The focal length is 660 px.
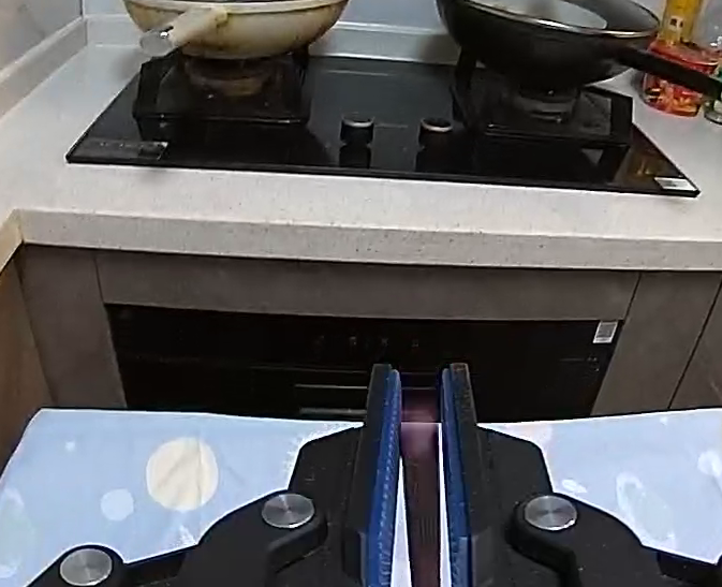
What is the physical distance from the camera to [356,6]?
105.5 centimetres

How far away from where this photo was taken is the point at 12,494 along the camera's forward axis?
1.331 ft

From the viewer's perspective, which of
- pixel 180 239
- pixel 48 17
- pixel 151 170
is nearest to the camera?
pixel 180 239

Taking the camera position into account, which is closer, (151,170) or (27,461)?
(27,461)

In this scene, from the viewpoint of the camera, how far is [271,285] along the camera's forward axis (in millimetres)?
672

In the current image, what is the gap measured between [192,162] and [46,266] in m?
0.198

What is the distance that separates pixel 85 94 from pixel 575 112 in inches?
27.77

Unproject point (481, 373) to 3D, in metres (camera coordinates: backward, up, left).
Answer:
(-0.768, -0.096, -0.140)

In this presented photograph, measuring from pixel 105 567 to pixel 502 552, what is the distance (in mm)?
49

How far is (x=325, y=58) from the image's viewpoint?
104.1cm

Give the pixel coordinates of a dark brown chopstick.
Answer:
(424, 566)

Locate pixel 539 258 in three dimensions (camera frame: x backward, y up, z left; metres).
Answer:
(-0.654, 0.034, -0.180)

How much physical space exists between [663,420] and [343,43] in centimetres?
84.1

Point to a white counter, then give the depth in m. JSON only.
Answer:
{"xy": [310, 214], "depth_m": 0.637}

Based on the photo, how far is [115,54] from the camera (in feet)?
3.343

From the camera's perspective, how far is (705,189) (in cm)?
75.9

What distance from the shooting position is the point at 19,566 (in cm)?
36.1

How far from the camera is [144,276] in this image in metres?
0.663

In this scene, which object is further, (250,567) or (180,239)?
(180,239)
